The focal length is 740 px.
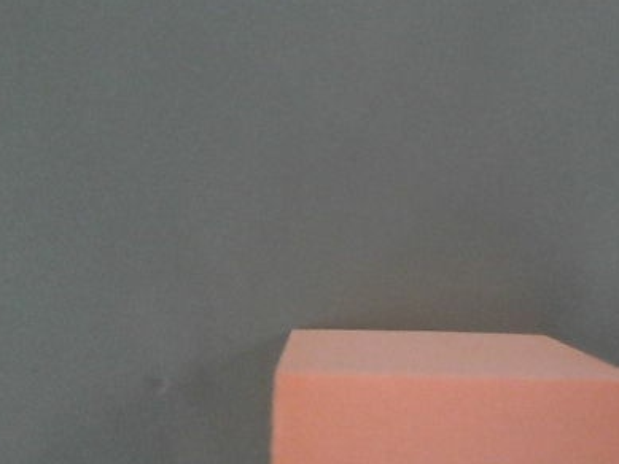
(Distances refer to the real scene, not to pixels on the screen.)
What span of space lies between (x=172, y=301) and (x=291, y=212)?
0.04 metres

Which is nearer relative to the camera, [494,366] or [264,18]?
[494,366]

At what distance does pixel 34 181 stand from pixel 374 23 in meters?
0.09

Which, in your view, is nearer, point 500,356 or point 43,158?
point 500,356

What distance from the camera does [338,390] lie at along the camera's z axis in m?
0.12

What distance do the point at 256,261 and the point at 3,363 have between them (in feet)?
0.21

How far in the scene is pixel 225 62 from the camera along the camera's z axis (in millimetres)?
187

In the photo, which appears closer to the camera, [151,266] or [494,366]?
[494,366]

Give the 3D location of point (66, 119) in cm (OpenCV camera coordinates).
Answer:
(-6.0, -2.8, 18.9)

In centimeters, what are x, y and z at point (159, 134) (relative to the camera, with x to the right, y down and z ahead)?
(-3.7, -2.5, 18.8)

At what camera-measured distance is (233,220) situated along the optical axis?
18.7 centimetres

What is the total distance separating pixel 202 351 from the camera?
0.19 meters

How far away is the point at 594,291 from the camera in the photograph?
18.2 centimetres

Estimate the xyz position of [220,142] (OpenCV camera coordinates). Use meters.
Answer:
(-0.022, -0.023, 0.187)

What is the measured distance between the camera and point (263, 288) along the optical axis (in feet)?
0.61

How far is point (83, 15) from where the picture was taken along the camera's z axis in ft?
0.62

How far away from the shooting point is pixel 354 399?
0.12m

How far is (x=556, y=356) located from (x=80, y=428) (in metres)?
0.12

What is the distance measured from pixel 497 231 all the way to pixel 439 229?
15 mm

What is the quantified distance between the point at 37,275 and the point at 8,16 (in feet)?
0.21

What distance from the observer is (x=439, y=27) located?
0.18 m
